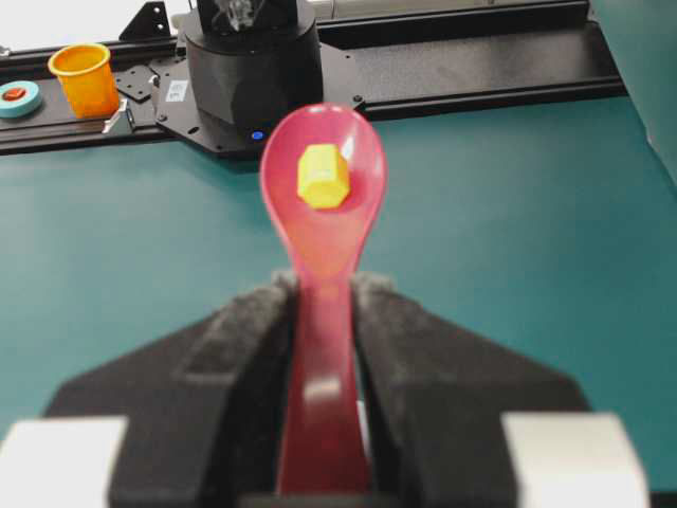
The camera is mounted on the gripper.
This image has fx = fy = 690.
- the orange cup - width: 4.8 cm
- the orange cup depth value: 62.8 cm
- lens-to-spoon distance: 17.3 cm
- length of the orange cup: 7.2 cm
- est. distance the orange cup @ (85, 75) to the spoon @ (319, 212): 53.2 cm
